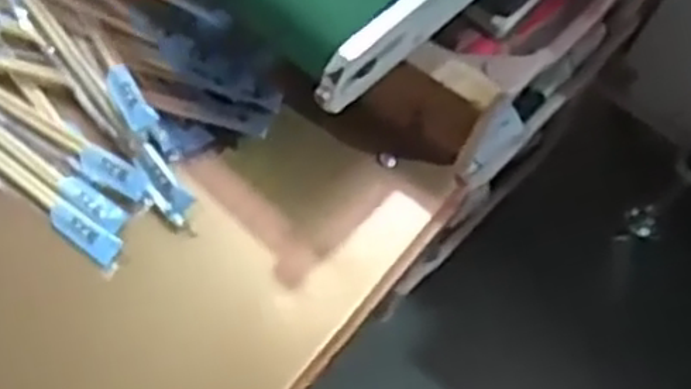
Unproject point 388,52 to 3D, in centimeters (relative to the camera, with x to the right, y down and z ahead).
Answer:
(2.3, -8.4, 54.1)

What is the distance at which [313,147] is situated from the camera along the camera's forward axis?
606 mm

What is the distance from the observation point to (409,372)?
1.00 metres

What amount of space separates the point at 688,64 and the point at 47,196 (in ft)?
2.51

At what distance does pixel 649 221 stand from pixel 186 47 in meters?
0.77

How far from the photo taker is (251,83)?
601mm

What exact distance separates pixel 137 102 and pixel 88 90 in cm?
3.8

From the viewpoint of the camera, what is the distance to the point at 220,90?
1.961 ft

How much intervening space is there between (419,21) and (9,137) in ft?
0.91

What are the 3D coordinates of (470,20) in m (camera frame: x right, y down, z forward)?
(0.088, -0.129, 0.690)

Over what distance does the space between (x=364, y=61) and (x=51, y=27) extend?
22.3 centimetres

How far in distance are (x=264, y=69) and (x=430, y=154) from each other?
124mm

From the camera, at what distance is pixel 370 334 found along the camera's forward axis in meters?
0.98

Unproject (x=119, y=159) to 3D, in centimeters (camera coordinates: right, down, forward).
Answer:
(-14.7, -2.3, 56.2)

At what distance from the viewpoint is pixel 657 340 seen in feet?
3.92

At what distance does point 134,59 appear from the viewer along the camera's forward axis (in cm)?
58.4

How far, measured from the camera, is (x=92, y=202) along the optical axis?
552mm

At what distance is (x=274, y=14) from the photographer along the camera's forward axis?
0.53 metres
